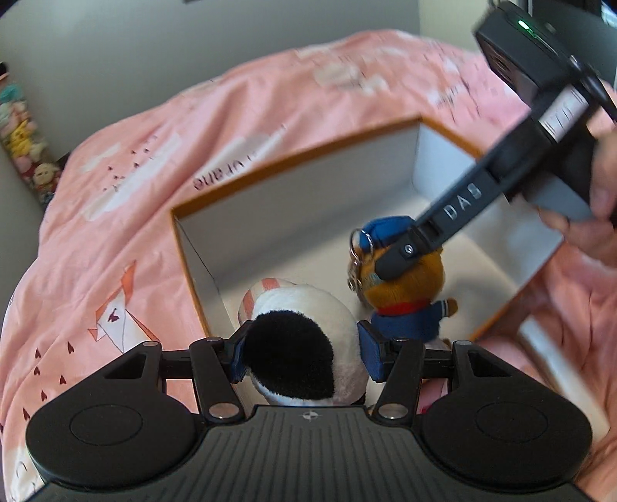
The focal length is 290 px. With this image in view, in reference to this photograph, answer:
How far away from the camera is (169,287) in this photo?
31.6 cm

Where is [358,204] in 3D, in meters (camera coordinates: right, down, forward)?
(0.060, -0.067, 0.354)

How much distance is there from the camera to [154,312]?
0.287 meters

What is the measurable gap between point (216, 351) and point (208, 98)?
55.7 centimetres

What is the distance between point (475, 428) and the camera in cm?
4.9

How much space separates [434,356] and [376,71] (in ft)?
2.803

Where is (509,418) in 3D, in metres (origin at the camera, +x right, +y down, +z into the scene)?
(0.048, 0.039, 0.048)

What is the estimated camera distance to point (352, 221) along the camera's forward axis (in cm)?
35.6

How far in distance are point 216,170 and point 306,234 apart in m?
0.188

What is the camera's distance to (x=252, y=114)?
454 mm

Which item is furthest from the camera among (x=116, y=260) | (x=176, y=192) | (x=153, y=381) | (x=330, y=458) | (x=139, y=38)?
(x=139, y=38)

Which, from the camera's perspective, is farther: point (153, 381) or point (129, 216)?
point (129, 216)

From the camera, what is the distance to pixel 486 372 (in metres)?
0.074

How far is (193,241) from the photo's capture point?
0.263m

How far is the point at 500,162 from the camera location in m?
0.116

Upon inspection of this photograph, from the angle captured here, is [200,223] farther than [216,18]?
No

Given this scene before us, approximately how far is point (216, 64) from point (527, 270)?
6.586 feet

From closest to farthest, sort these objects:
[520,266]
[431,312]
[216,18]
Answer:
[431,312] < [520,266] < [216,18]

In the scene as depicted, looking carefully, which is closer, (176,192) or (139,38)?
(176,192)

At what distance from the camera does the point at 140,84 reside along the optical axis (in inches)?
53.68

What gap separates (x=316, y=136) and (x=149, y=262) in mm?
308

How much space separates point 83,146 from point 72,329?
73.1cm

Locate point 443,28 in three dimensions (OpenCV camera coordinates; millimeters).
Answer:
(1114, -1904, 1625)
